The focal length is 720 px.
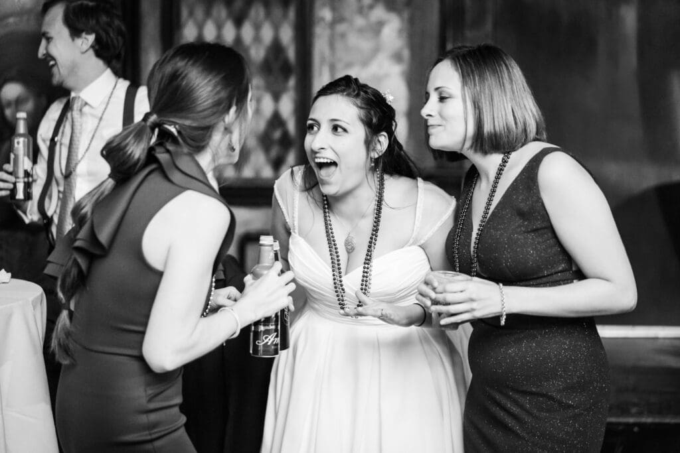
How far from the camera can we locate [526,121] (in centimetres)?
203

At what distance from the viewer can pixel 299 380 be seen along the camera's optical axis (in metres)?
2.30

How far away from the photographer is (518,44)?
4645 millimetres

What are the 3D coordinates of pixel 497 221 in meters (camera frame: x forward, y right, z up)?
(1.97, 0.43, 0.01)

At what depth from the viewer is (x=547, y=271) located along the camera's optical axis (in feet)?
6.27

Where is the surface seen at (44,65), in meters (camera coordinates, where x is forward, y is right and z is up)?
(4.26, -1.75, 0.96)

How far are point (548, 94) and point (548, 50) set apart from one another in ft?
0.92

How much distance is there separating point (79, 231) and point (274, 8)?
10.7 feet

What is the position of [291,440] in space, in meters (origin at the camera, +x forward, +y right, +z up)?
(2.23, -0.15, -0.67)

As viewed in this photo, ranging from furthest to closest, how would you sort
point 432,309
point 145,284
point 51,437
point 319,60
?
point 319,60
point 51,437
point 432,309
point 145,284

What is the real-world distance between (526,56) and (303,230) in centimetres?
274

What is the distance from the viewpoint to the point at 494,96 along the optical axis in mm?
2035

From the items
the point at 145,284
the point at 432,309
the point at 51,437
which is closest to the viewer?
the point at 145,284

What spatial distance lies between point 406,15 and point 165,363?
3525 mm

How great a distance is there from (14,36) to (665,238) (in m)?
4.33

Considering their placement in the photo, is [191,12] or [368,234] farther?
[191,12]

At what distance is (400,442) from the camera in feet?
7.15

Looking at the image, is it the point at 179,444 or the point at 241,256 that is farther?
the point at 241,256

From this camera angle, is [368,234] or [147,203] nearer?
[147,203]

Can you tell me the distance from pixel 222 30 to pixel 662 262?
3284 millimetres

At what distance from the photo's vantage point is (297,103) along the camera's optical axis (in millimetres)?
4570

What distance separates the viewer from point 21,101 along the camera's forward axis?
424 centimetres

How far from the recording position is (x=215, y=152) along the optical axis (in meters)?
1.68
